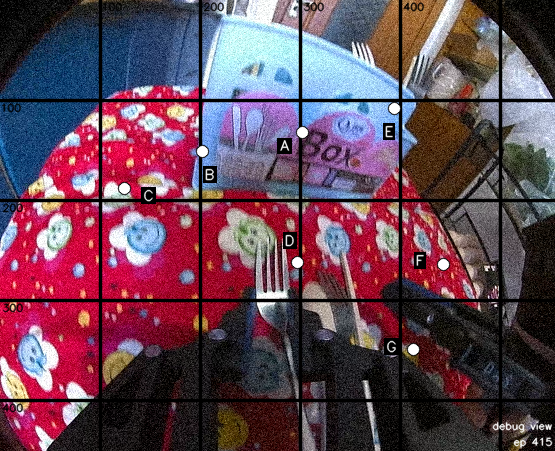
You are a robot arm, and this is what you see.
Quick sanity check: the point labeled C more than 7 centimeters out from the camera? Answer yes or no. Yes
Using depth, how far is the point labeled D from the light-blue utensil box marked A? ~9.1 centimeters
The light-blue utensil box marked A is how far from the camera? ~13.3 centimeters
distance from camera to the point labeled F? ~21.5 centimeters
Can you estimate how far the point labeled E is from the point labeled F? ~21.2 centimeters
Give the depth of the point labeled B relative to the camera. ~14.5 centimeters
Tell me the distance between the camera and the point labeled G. ~13.6 centimeters
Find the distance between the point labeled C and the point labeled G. ~28.3 centimeters
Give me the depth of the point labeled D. ~15.0 centimeters
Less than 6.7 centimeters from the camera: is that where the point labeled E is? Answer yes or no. No
